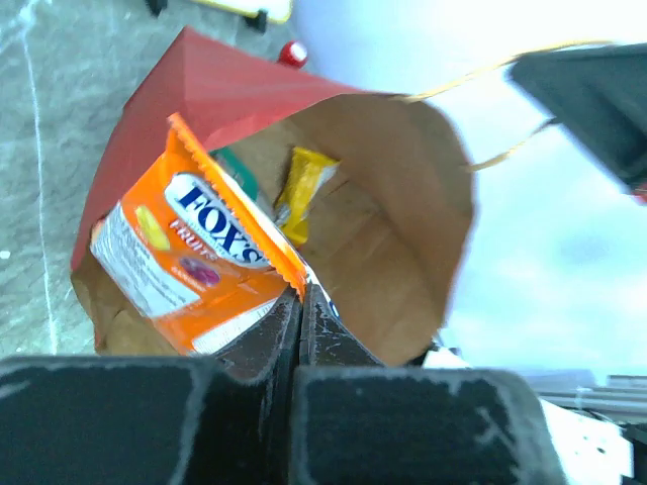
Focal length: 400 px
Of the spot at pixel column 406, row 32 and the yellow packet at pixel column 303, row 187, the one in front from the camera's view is the yellow packet at pixel column 303, row 187.
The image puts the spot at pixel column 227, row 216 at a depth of 6.2 inches.
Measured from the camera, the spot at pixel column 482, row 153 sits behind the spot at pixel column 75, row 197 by 8.0 inches.
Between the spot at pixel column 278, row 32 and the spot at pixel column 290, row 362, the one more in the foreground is the spot at pixel column 290, row 362.
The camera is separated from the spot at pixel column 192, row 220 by 6.5 inches.
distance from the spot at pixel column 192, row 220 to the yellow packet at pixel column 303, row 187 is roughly 11.6 inches
